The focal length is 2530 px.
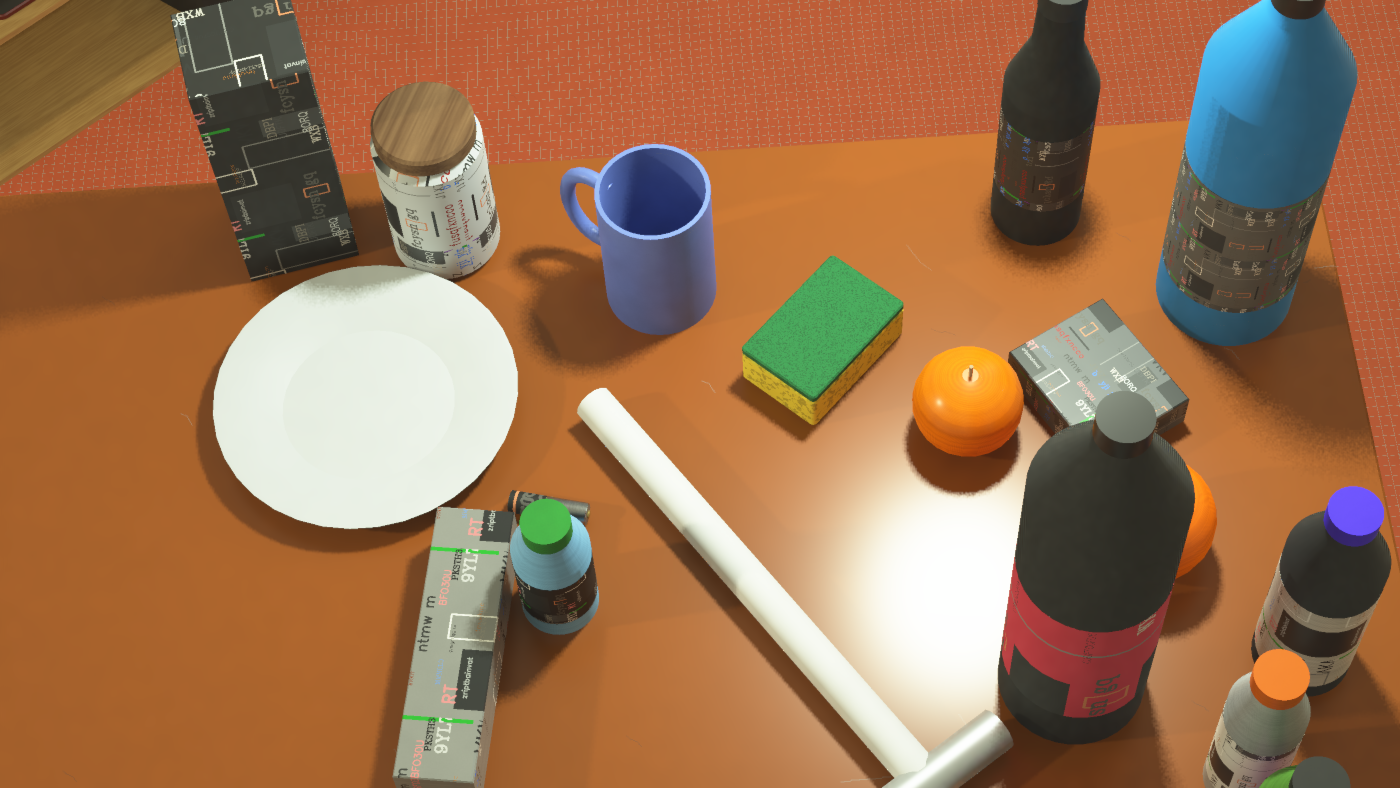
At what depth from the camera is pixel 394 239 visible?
1.67m

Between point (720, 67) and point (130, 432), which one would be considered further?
point (720, 67)

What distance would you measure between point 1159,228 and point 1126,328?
10.5 centimetres

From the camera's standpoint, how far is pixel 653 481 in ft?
5.16

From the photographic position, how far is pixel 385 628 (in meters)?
1.55

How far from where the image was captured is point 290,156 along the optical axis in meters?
1.59

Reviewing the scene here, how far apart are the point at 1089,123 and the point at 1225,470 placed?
0.23 m

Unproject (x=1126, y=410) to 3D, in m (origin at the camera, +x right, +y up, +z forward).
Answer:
(0.211, -0.008, 1.255)

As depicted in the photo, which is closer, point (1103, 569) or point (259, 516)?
point (1103, 569)

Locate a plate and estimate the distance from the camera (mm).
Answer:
(365, 396), 1635 mm

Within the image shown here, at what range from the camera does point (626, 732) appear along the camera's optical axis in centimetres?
151.3

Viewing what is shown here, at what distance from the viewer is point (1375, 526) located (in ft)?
4.47

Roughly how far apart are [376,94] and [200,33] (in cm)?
141.0

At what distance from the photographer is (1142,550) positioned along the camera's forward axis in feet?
4.25

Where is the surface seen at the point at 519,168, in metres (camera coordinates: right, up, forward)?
(-0.123, 0.154, 1.727)

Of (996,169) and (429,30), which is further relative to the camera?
(429,30)

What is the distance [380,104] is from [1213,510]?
1.879 feet

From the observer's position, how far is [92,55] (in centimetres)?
298.0
